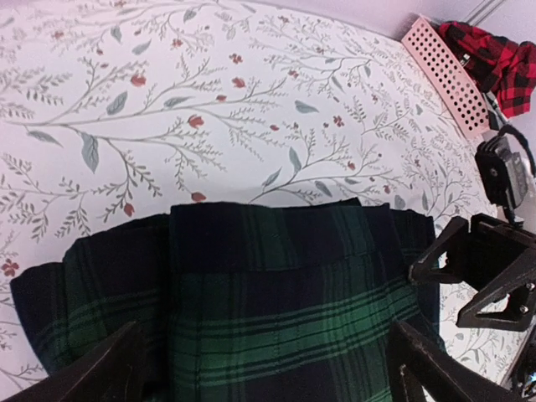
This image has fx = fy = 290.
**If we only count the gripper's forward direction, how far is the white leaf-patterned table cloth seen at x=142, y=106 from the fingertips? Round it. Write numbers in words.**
Nineteen centimetres

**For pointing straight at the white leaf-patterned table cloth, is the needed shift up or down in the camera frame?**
Up

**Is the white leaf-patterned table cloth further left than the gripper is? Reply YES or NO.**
YES

